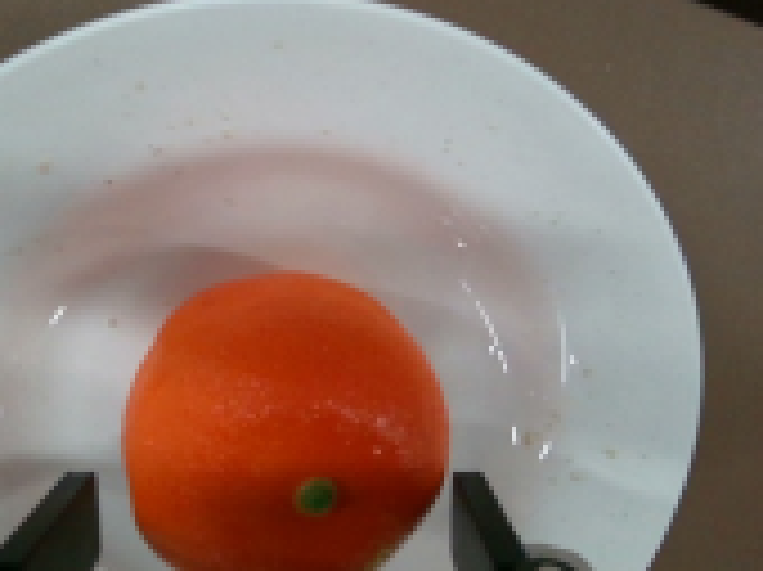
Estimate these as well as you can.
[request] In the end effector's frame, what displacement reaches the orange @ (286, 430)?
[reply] Right by 0.2 inches, then up by 1.2 inches, then back by 1.5 inches.
